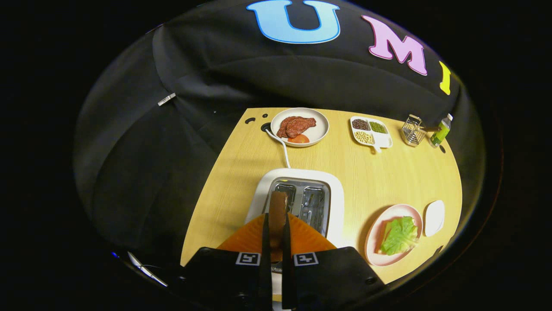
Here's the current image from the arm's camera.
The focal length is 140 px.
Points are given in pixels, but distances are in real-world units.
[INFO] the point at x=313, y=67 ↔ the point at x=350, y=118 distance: 27 centimeters
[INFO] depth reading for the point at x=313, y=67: 42 centimeters
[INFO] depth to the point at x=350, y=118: 49 centimeters
